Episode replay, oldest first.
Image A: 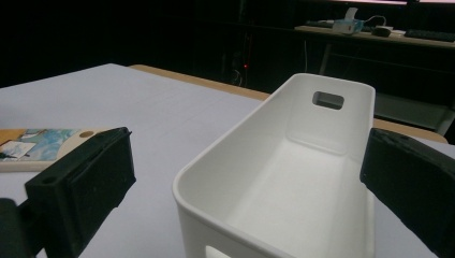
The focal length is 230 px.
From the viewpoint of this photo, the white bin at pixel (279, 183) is 268 mm away.
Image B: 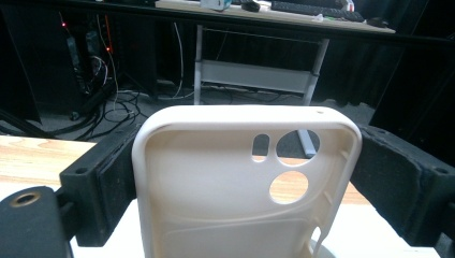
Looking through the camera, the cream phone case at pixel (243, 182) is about 90 mm away.
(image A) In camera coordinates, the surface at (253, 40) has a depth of 2048 mm.
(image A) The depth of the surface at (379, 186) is 84 mm.
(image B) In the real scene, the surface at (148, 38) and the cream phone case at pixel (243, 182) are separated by 1558 mm, point to point.
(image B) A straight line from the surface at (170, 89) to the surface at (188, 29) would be 535 mm long.
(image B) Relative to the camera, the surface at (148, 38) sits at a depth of 1447 mm.
